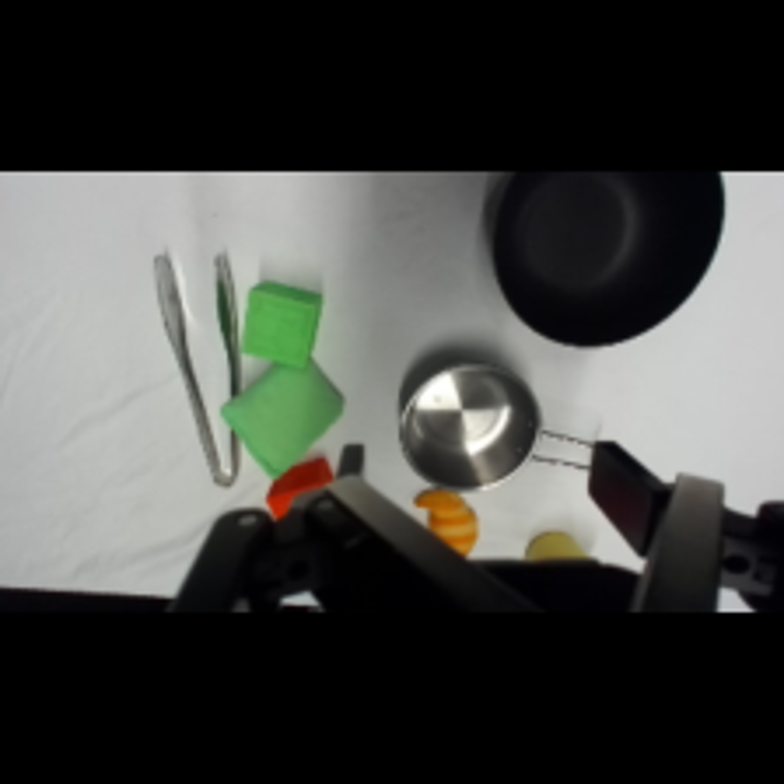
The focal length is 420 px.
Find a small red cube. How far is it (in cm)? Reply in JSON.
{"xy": [316, 474], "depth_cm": 43.1}
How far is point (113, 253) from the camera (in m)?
0.378
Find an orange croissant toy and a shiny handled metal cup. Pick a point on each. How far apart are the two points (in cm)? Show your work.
Orange croissant toy: at (453, 519), depth: about 46.3 cm
Shiny handled metal cup: at (470, 428), depth: about 44.5 cm
Offset across the image: about 10.2 cm
Depth offset = 46.3 - 44.5 = 1.8 cm
Total distance = sqrt(offset across the image^2 + depth offset^2) = sqrt(10.2^2 + 1.8^2) = 10.4 cm
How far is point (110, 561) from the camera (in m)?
0.496
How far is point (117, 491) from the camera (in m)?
0.463
